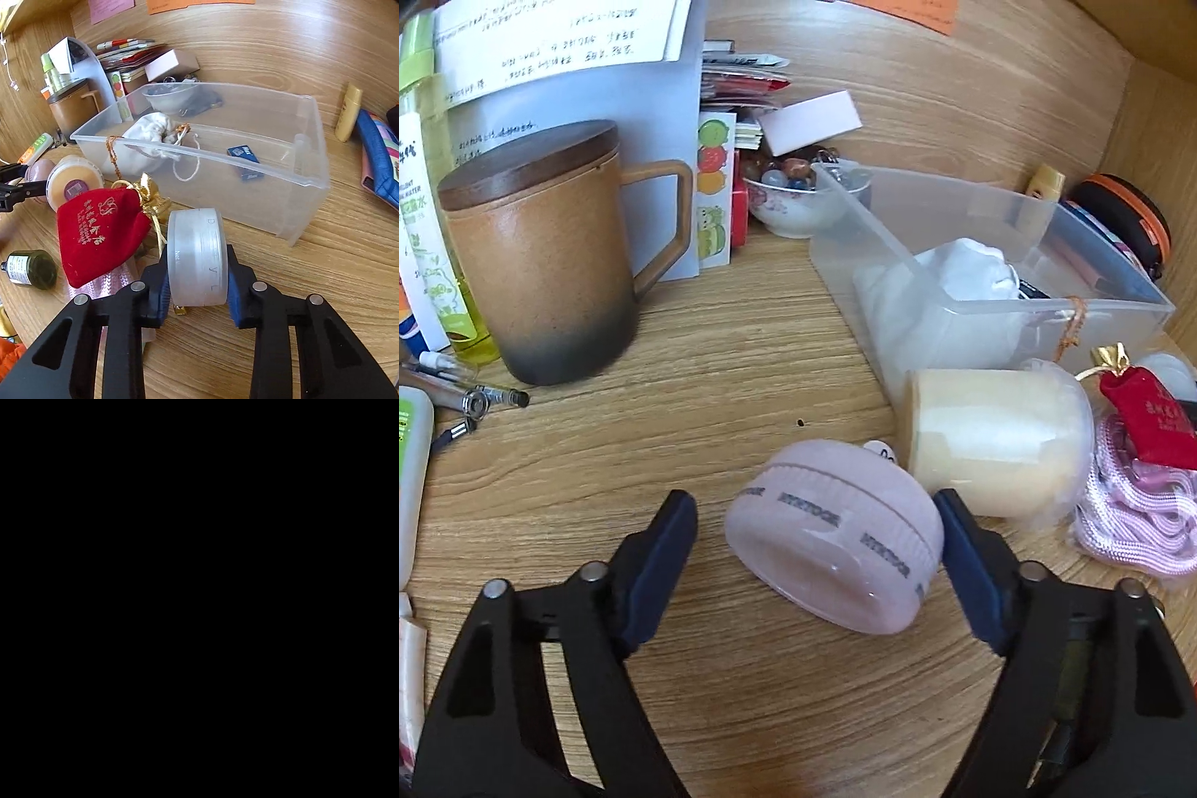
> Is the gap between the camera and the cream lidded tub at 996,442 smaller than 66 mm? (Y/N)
N
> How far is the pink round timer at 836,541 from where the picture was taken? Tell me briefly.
Its depth is about 78 mm.
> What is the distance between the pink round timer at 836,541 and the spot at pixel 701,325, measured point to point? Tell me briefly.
It's about 162 mm.
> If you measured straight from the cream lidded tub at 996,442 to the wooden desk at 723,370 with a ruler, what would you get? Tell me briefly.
About 133 mm.
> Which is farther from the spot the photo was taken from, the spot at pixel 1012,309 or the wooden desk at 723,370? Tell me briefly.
The farther one is the wooden desk at 723,370.
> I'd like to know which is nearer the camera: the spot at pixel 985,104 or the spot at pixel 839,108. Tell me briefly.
Should be the spot at pixel 839,108.
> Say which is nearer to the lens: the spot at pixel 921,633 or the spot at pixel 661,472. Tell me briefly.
The spot at pixel 921,633 is nearer.
